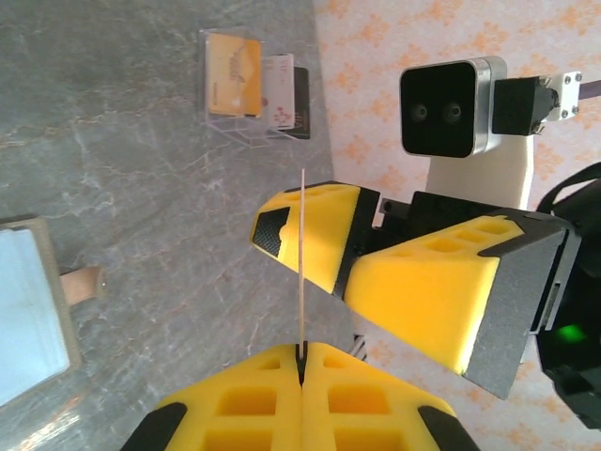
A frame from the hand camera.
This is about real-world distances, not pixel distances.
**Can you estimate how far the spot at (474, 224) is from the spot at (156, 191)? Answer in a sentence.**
I'd say 27 centimetres.

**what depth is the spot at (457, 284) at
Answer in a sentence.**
The camera is 10 centimetres from the spot at (457, 284).

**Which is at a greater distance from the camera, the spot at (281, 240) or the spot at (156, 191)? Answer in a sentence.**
The spot at (156, 191) is deeper.

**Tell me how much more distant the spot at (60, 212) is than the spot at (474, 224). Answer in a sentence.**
It's 12 centimetres farther away.

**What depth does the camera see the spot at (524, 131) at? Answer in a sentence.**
That's 15 centimetres.

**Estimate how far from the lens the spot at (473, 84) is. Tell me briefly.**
15 centimetres, roughly.

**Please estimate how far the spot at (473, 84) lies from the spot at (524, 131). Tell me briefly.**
3 centimetres

